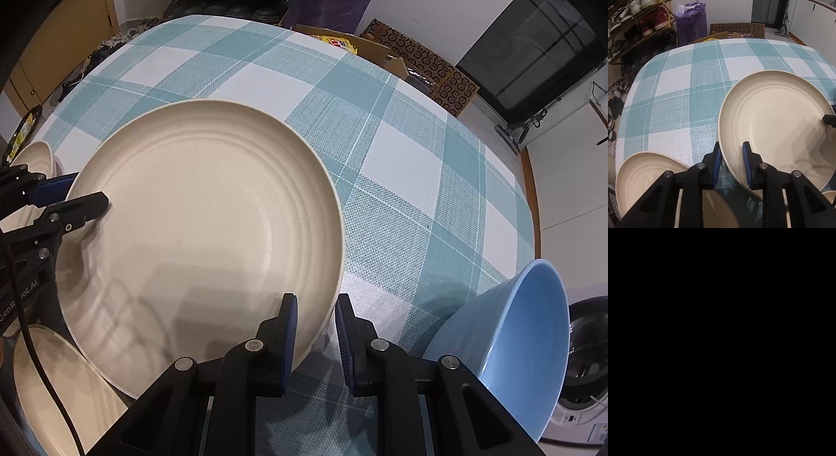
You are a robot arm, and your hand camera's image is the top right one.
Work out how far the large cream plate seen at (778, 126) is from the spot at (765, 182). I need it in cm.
About 10.0 cm
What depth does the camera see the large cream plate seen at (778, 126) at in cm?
About 14.2 cm
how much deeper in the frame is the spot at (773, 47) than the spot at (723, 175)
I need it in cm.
About 13.0 cm
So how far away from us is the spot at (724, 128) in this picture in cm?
About 13.1 cm
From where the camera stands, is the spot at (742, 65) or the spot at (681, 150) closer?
The spot at (681, 150)
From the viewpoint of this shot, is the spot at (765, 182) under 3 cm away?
No
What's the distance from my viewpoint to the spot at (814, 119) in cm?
About 13.8 cm
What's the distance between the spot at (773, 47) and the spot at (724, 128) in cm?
About 28.0 cm
